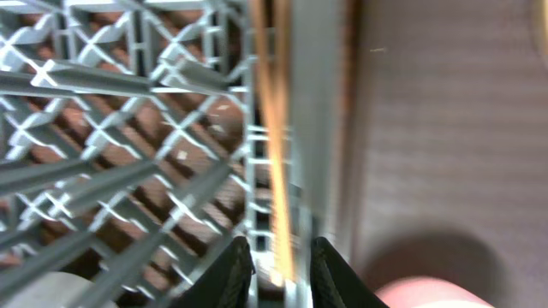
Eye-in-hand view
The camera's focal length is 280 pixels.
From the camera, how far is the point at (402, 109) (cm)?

Close to 19.1 cm.

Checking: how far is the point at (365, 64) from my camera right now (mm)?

I'd say 186 mm.

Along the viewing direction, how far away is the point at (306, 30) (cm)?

Looks like 17.5 cm.

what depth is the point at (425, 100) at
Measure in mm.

The camera is 189 mm from the point at (425, 100).

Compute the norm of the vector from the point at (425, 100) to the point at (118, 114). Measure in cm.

The distance is about 20.7 cm.

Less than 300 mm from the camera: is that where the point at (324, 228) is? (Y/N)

Y

